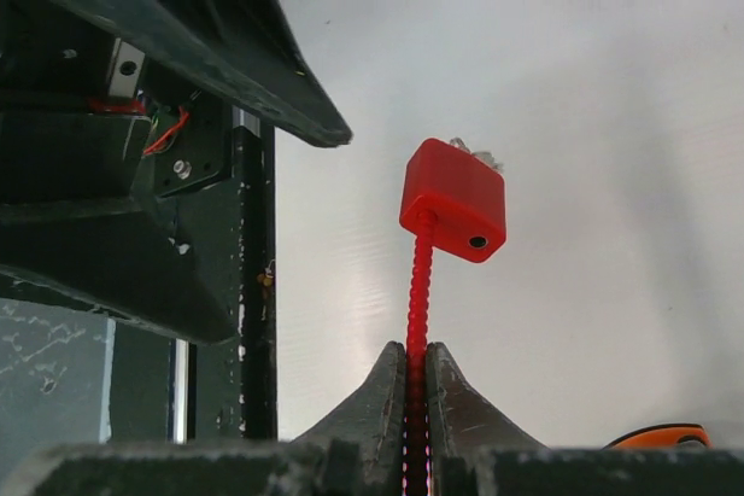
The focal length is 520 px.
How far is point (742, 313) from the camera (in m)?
0.237
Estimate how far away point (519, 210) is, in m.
0.292
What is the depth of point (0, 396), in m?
0.423
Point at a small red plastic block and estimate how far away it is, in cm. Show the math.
Location: (453, 187)
Edge pixels: (406, 180), (504, 222)
Size in pixels = √((504 − 406)² + (222 − 180)²) = 107 px
Real size ≈ 3.4 cm
Depth = focal length × real size / size in pixels = 520 × 3.4 / 107 = 16.5 cm
